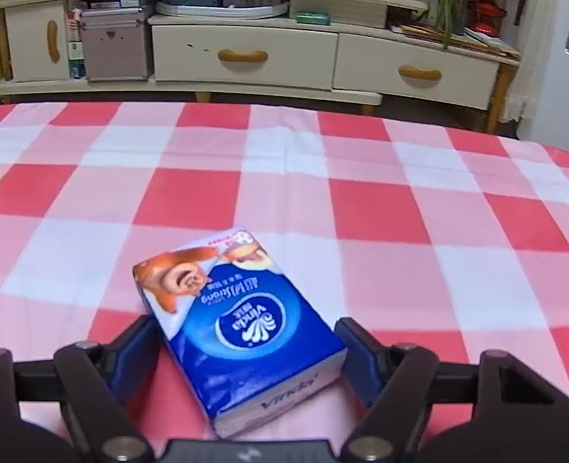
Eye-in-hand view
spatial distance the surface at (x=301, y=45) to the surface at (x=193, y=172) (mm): 939
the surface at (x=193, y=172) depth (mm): 230
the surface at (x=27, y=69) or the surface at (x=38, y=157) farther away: surface at (x=27, y=69)
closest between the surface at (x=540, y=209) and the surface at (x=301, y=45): surface at (x=540, y=209)
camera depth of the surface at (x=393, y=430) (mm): 66
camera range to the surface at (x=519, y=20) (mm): 1088
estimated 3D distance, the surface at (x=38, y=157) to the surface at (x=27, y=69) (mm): 1154
